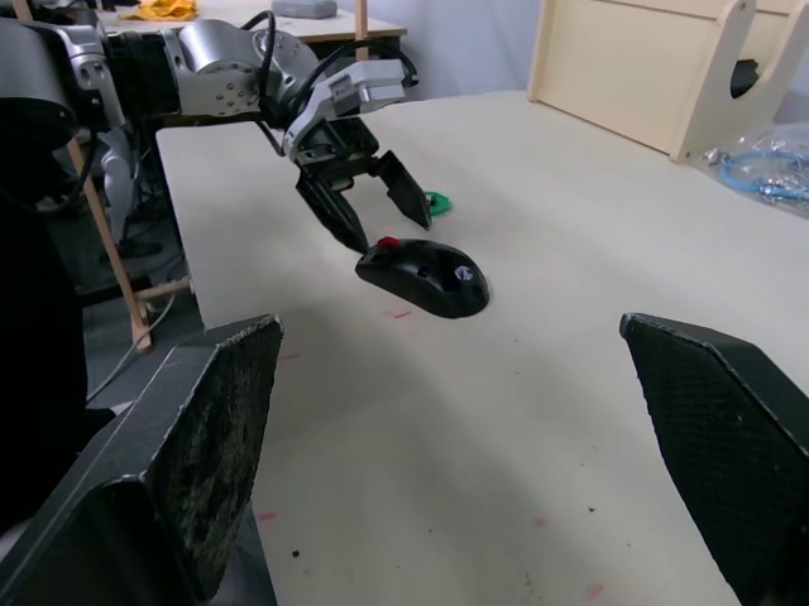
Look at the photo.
How long is the mouse in reality?
Options: 98mm | 45mm
98mm
Let's figure out how wide the mouse is.
Options: 52mm | 15mm | 28mm | 96mm
52mm
depth of the mouse
Options: 850mm | 364mm | 556mm | 1300mm
364mm
